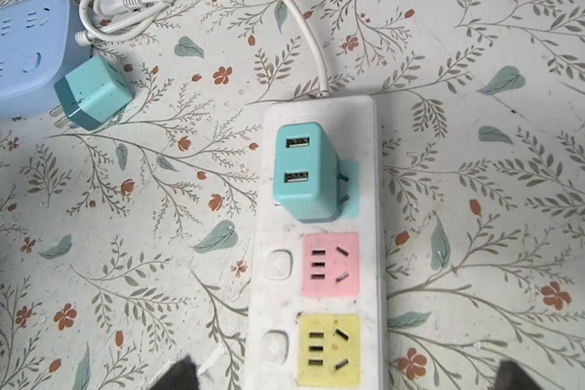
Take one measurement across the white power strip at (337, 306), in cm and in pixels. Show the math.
True size ~ 7.8 cm
Edge pixels: (249, 306), (385, 306)
Size in pixels = 385 - 249 = 136 px
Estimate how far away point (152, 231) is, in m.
0.288
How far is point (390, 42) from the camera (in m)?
0.302
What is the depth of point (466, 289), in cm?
23.6
